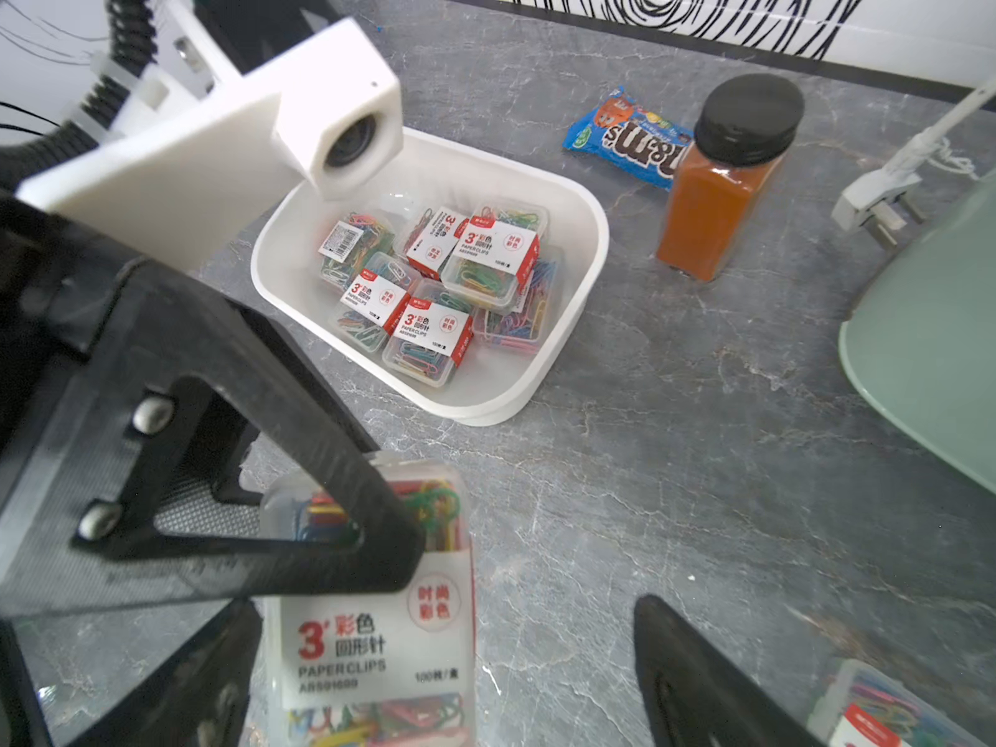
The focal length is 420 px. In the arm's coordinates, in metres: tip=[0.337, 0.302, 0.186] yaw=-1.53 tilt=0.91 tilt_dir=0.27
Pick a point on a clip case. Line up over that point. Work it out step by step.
Clip case: pixel (380, 647)
Going straight down, the gripper lands at: (457, 607)
Offset right in the image: about -0.018 m
Offset up in the image: about -0.008 m
Image right, in the arm's axes = (cos(yaw), sin(yaw)) = (cos(-1.53), sin(-1.53)) = (0.041, -0.999)
Image up, in the arm's axes = (-sin(yaw), cos(yaw)) = (0.999, 0.041)
Move = offset right * image right + offset up * image up = -0.018 * (0.041, -0.999) + (-0.008) * (0.999, 0.041) = (-0.009, 0.018) m
New position = tip + move = (0.337, 0.302) + (-0.009, 0.018) = (0.328, 0.320) m
Length of the move = sqrt((-0.009)^2 + 0.018^2) = 0.02012 m
Lined up already (within 0.02 m)? 0.02012 >= 0.02, so no
